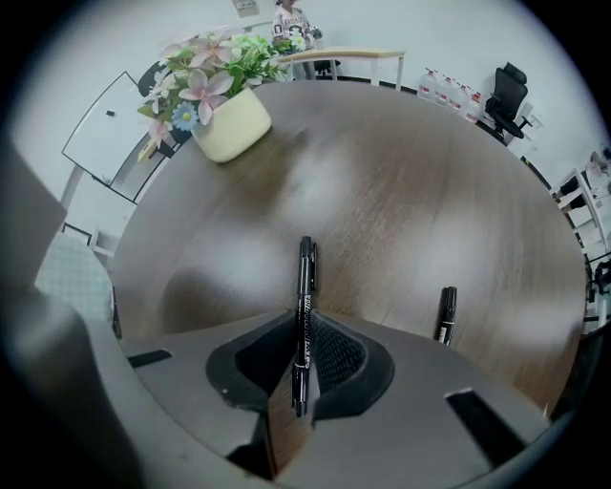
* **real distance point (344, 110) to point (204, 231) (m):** 0.29
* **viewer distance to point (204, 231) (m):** 0.17
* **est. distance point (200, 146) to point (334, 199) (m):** 0.22
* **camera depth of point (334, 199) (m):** 0.14
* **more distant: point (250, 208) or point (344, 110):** point (344, 110)
